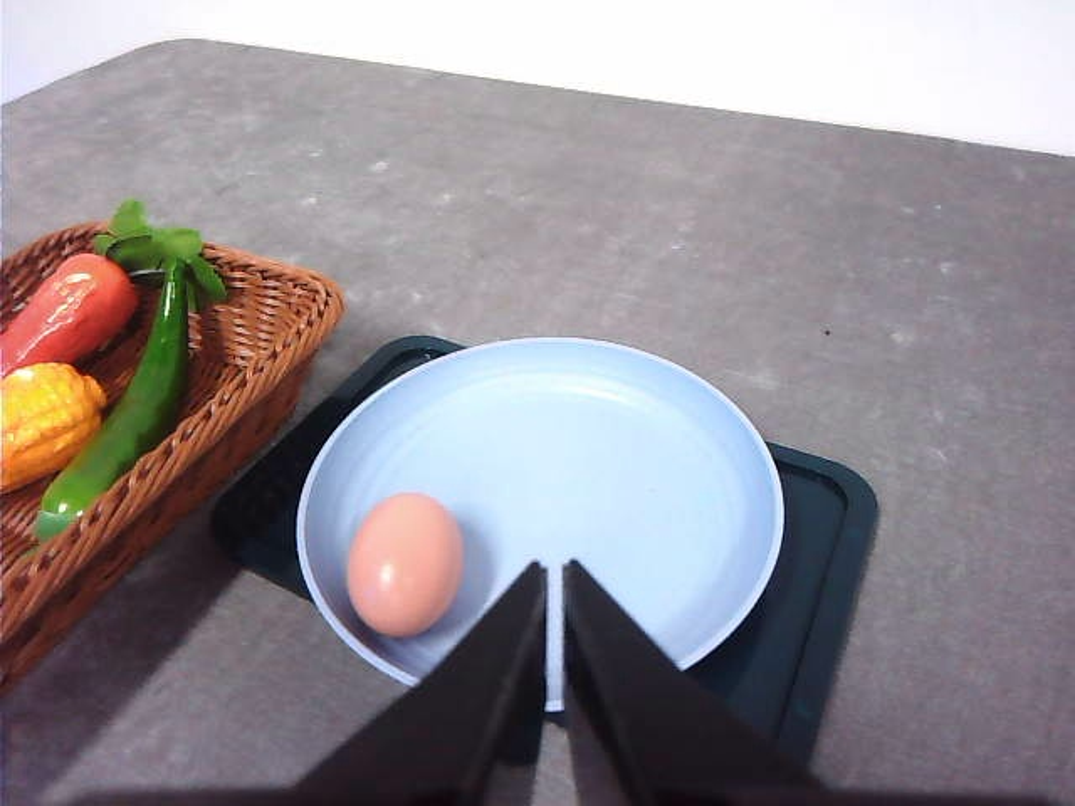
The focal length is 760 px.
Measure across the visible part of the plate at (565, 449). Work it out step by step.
Actual size ≈ 19.3 cm
Opposite edges: (307, 478), (775, 560)
Size in the image = sqrt((775 - 307)^2 + (560 - 478)^2) = 475 px
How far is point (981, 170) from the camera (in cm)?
57.4
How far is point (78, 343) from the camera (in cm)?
37.9
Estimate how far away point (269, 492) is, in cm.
35.3
